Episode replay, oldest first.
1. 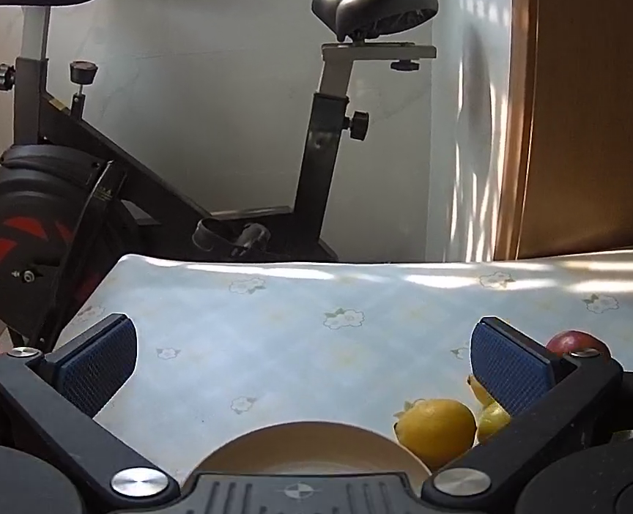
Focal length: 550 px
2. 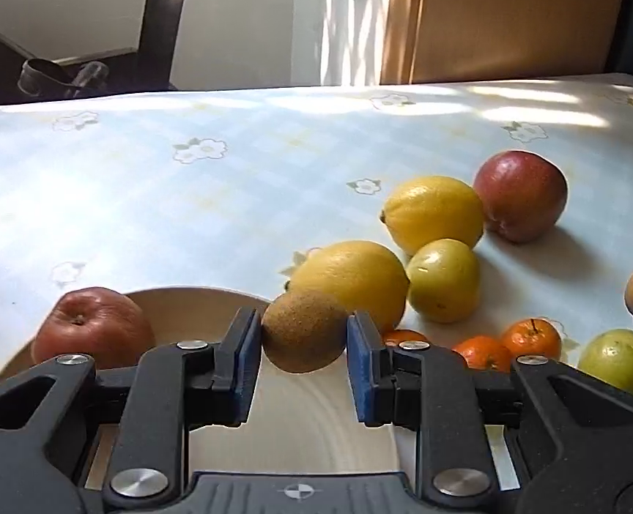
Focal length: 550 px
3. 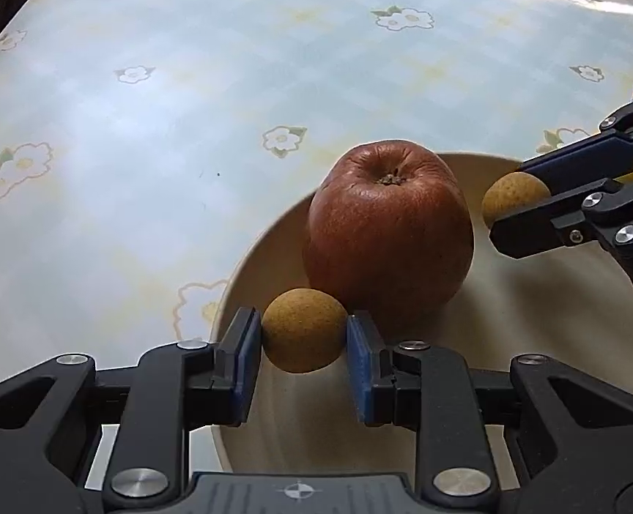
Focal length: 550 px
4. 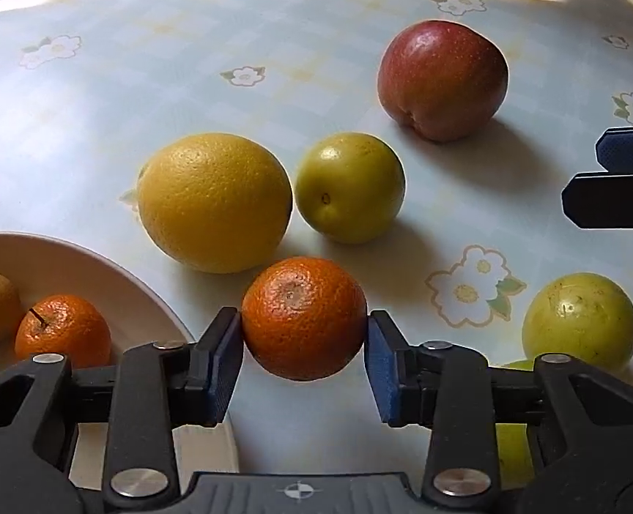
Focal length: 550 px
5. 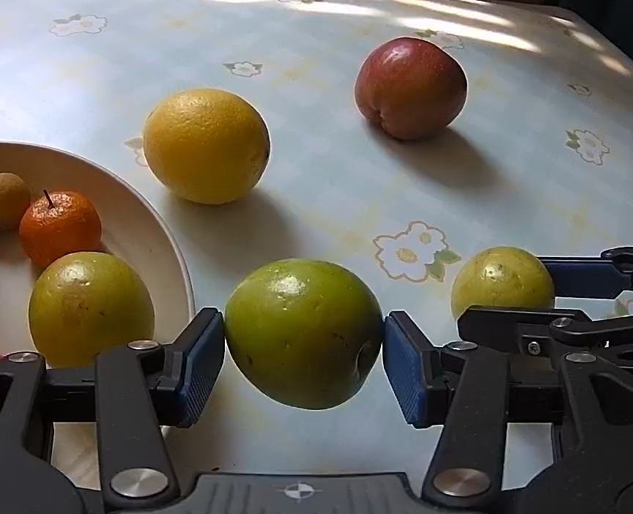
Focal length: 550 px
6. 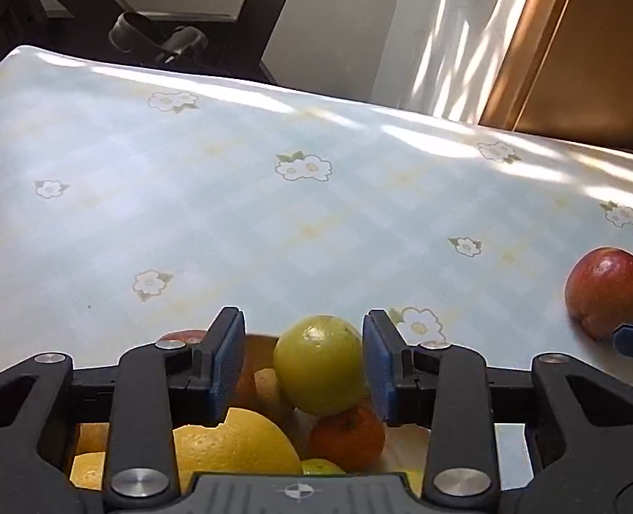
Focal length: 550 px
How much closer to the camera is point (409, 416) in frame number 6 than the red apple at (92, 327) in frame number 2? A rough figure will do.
12 cm

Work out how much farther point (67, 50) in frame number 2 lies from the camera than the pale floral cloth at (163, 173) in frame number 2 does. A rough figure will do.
61 cm

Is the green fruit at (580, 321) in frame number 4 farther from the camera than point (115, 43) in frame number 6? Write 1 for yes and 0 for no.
0

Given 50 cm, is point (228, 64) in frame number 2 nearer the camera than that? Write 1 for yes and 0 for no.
0

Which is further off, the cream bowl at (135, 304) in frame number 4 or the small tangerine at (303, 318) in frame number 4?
The cream bowl

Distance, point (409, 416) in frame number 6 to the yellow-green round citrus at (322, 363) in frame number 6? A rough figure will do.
14 cm

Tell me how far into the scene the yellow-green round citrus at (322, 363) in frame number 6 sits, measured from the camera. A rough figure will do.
24 cm

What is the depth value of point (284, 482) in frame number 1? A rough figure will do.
7 cm

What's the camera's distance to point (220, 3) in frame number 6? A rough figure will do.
102 cm

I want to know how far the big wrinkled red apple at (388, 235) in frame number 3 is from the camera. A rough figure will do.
17 cm

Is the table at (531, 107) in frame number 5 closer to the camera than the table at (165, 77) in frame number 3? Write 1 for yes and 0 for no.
0

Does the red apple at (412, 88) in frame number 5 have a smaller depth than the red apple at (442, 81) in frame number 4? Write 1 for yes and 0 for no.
0

